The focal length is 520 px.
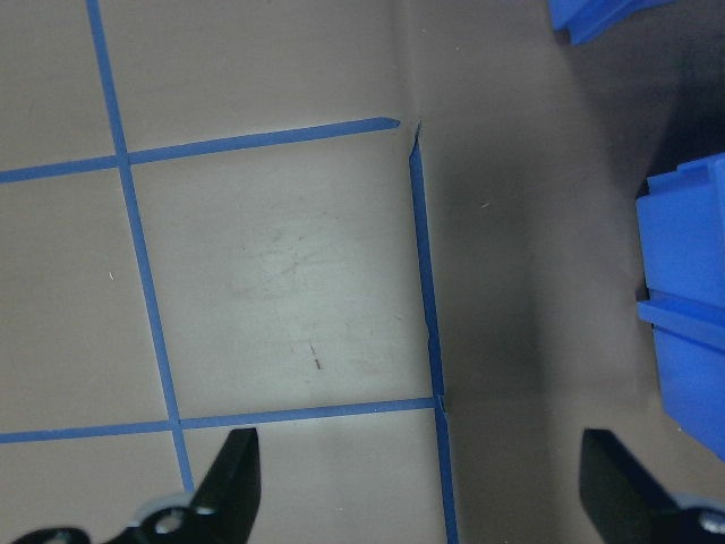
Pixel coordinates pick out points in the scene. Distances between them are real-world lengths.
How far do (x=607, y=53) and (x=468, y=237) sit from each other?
0.17m

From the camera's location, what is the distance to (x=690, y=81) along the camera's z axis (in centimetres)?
39.2

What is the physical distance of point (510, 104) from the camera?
0.41m

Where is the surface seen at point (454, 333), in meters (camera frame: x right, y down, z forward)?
(0.074, 0.052, 0.443)

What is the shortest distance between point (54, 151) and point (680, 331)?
1.653ft

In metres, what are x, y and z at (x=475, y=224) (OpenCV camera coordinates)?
(0.088, -0.039, 0.425)

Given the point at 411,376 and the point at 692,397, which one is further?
the point at 411,376

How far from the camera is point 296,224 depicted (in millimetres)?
436

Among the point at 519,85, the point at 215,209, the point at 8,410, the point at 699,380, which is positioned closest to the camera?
the point at 699,380

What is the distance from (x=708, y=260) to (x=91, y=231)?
0.46 meters

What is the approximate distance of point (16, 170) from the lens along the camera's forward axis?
0.45 meters

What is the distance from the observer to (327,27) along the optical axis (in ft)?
1.33

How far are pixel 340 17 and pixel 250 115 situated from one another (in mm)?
103

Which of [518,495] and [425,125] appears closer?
[425,125]

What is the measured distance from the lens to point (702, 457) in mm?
447

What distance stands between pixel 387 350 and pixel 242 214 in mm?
168

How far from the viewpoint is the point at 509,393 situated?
17.70 inches

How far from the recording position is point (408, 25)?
40.1 cm

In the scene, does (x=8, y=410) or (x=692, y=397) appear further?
(x=8, y=410)

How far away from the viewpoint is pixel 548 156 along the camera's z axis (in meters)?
0.41

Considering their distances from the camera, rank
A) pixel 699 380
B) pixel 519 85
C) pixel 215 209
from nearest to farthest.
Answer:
pixel 699 380 < pixel 519 85 < pixel 215 209

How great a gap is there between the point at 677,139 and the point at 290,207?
307 millimetres

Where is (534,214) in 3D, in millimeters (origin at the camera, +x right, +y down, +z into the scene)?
(134, -46, 420)
